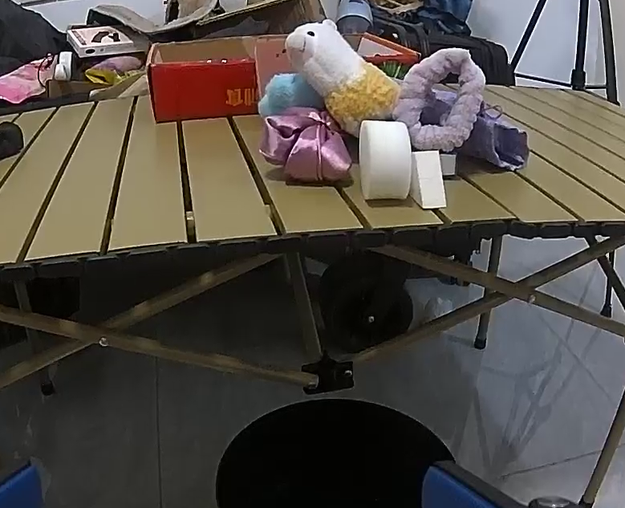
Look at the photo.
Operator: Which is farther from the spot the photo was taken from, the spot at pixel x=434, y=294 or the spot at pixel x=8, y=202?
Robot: spot at pixel x=434, y=294
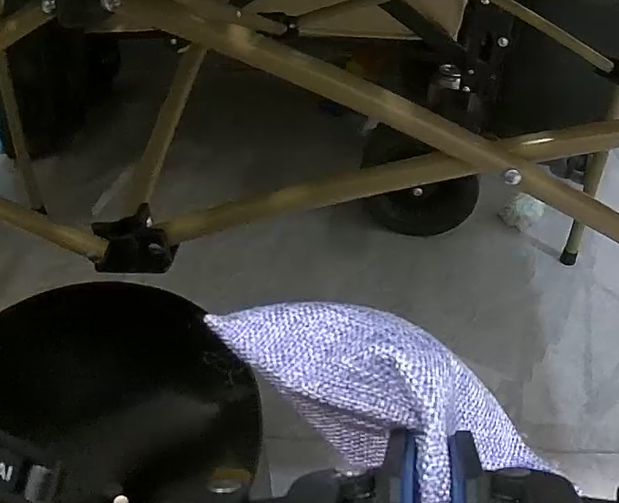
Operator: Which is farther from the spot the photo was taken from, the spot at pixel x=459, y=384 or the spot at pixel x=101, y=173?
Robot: spot at pixel x=101, y=173
